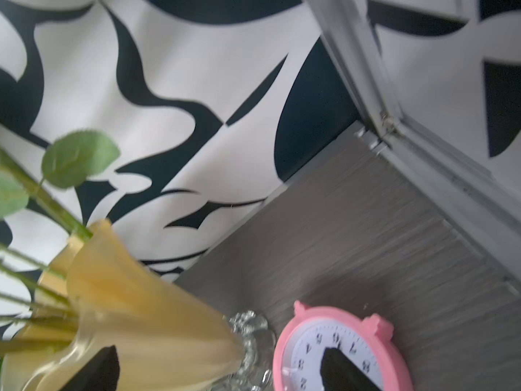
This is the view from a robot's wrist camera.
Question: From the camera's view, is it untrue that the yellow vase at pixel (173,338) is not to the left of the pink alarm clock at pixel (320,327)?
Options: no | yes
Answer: yes

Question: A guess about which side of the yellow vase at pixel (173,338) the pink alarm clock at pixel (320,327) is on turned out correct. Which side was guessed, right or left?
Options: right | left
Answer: right

